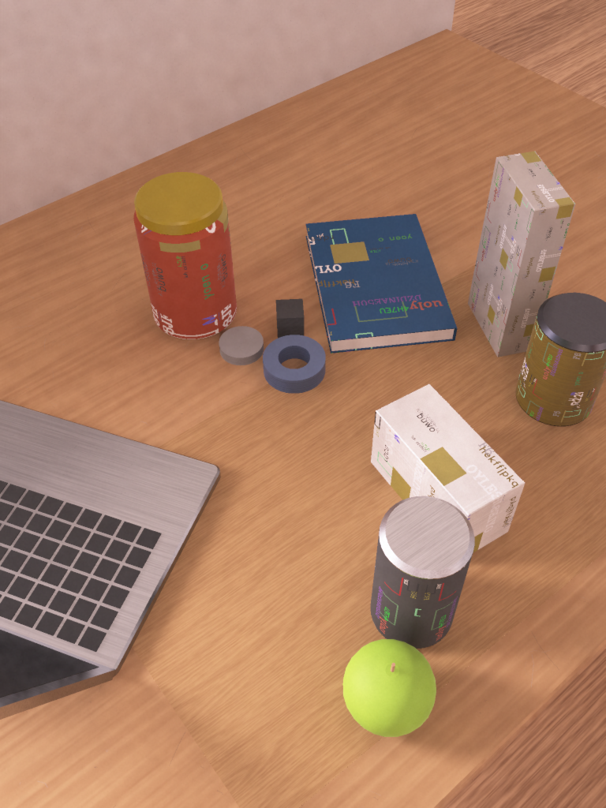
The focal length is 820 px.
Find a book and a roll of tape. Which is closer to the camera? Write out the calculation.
Book: pixel (378, 284), depth ~ 88.4 cm
Roll of tape: pixel (298, 375), depth ~ 79.9 cm
Compare the depths: 79.9 < 88.4
Answer: roll of tape
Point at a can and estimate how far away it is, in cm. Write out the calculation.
Location: (564, 360)
Edge pixels: (548, 424), (586, 293)
Size in the image = sqrt((586 - 548)**2 + (424 - 293)**2) = 136 px
Actual size ~ 12.5 cm
Distance from the camera = focal length * actual size / size in the image = 820 * 12.5 / 136 = 75.4 cm
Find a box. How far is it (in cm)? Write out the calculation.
Location: (518, 249)
Edge pixels: (501, 356), (540, 157)
Size in the image = sqrt((540 - 501)**2 + (356 - 157)**2) = 203 px
Actual size ~ 19.7 cm
Distance from the camera = focal length * actual size / size in the image = 820 * 19.7 / 203 = 79.6 cm
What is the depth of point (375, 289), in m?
0.878
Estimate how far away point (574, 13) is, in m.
2.886
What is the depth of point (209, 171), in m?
1.053
